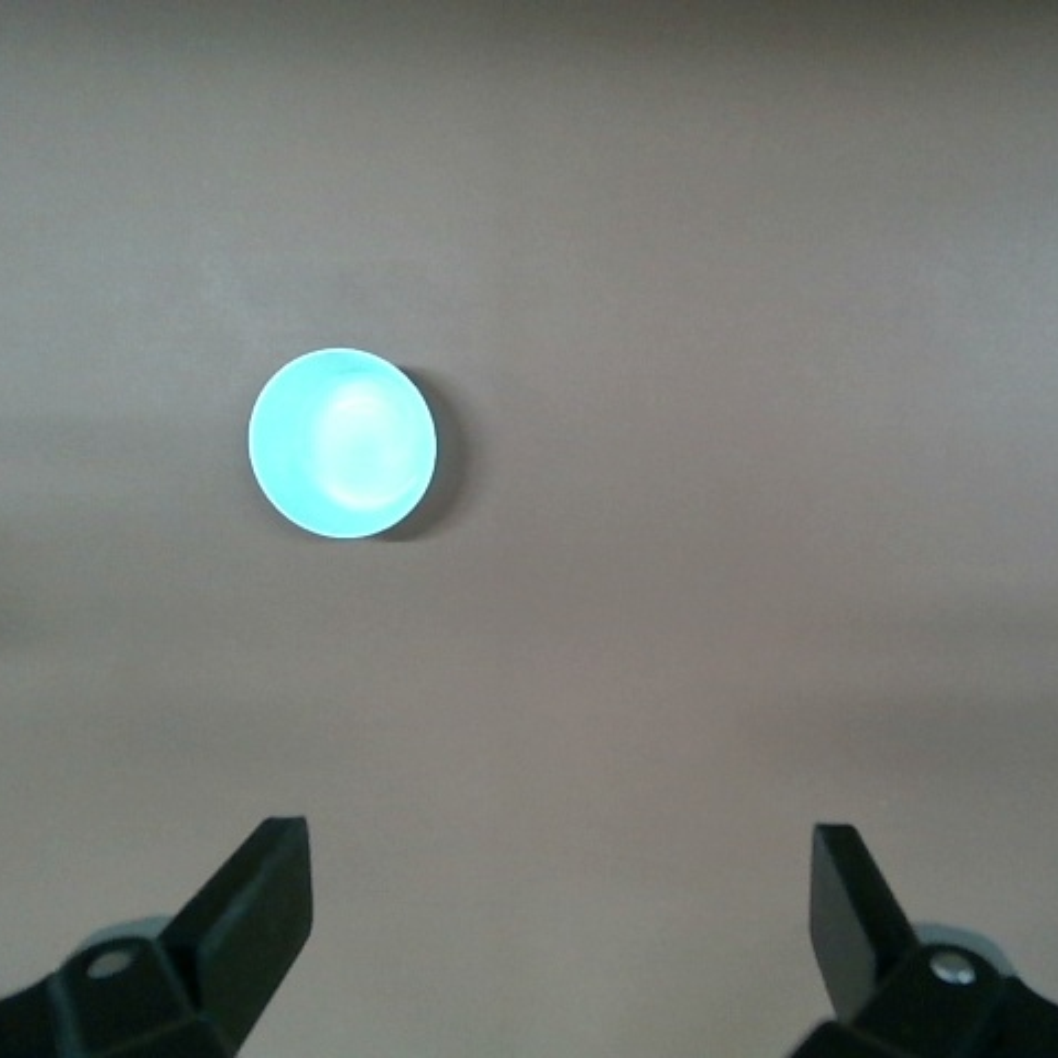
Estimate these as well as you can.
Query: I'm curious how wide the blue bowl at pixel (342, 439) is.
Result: 117 millimetres
